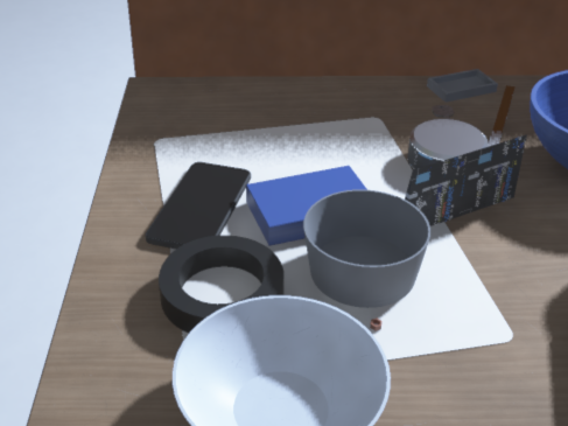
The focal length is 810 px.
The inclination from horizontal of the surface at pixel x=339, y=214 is 82°.
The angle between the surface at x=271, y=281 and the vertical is 90°.
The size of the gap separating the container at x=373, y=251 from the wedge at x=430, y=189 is 0.015 m.
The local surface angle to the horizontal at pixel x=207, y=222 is 0°.
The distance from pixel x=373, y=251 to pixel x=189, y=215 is 0.189 m.
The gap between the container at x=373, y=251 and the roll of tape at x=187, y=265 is 0.025 m.
